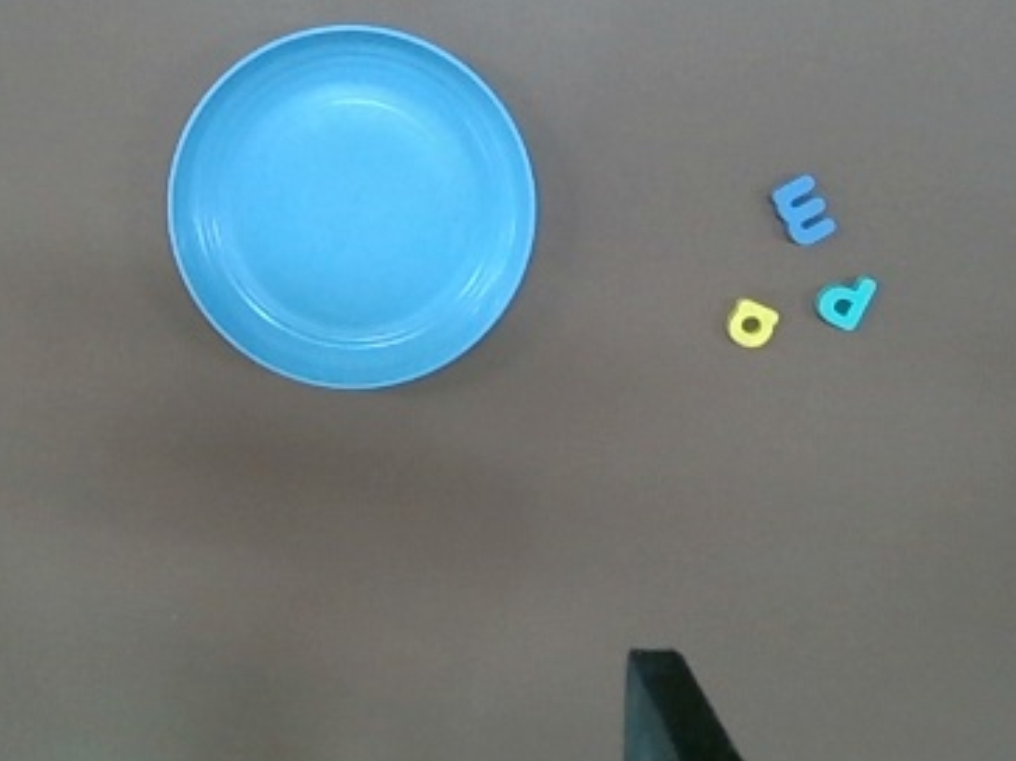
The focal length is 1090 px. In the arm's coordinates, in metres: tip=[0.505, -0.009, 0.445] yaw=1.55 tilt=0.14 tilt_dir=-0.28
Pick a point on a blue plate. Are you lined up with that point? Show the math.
Blue plate: at (354, 194)
Where the gripper would land: (388, 195)
Offset right in the picture ~ -0.019 m
Offset up in the picture ~ 0.002 m
Picture right, in the arm's axes = (cos(yaw), sin(yaw)) = (cos(1.55), sin(1.55)) = (0.021, 1.000)
Picture up, in the arm's axes = (-sin(yaw), cos(yaw)) = (-1.000, 0.021)
Move = offset right * picture right + offset up * picture up = -0.019 * (0.021, 1.000) + 0.002 * (-1.000, 0.021) = (-0.002, -0.019) m
New position = tip + move = (0.505, -0.009) + (-0.002, -0.019) = (0.503, -0.028) m
Length of the move = sqrt((-0.002)**2 + (-0.019)**2) = 0.019 m
Lined up (within 0.02 m)? 0.019 < 0.02, so yes
